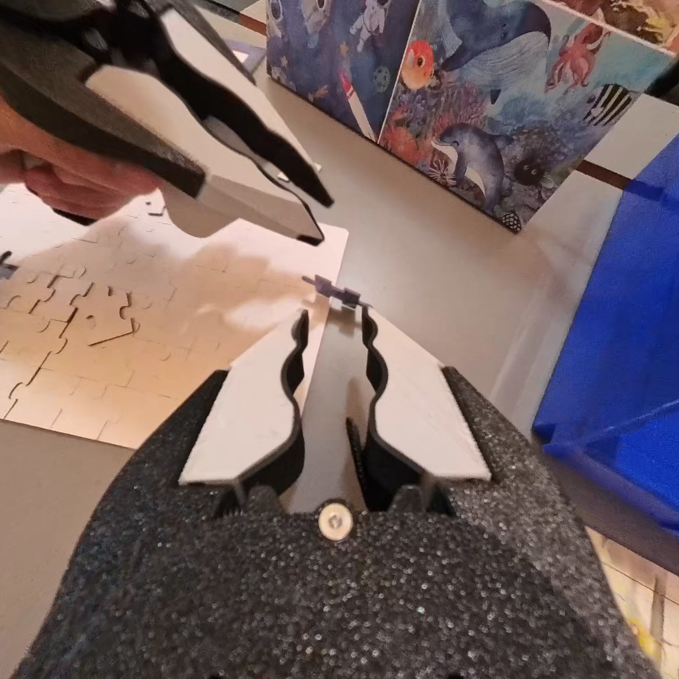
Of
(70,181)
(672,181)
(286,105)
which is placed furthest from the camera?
(286,105)

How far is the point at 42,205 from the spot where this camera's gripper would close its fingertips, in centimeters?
25.6

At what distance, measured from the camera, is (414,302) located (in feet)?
0.689

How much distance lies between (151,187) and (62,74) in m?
0.048

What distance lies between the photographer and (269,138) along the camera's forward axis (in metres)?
0.144

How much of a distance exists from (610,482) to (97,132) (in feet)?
0.832

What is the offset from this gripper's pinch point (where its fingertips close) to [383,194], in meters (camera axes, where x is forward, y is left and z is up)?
(0.096, -0.039, 0.111)

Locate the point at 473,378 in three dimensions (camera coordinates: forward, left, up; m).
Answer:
(0.191, -0.090, -0.026)

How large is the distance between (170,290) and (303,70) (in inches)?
9.74

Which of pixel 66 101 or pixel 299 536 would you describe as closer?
pixel 299 536

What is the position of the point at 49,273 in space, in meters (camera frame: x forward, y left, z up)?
(0.200, 0.204, 0.047)

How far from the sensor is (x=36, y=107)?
0.086 metres

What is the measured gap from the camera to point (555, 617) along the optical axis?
4.1cm

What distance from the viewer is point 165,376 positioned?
0.179 meters

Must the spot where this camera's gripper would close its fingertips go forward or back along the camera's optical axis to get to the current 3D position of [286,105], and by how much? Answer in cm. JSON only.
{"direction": "forward", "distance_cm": 13.4}

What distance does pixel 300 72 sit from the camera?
10.81 inches

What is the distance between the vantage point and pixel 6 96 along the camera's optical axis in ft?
0.279

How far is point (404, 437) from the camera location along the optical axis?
71mm

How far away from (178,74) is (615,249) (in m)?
0.294

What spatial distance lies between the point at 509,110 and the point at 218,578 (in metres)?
0.284

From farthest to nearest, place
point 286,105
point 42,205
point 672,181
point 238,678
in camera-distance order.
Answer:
point 286,105 → point 42,205 → point 672,181 → point 238,678

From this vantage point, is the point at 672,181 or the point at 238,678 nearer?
the point at 238,678

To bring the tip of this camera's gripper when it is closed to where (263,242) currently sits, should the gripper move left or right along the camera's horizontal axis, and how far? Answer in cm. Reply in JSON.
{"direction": "left", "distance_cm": 5.8}

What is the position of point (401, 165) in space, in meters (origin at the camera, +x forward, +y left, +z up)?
(0.263, -0.057, 0.161)

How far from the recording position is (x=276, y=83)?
0.297m

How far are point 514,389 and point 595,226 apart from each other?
0.180m

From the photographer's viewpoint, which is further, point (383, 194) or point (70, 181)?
point (383, 194)
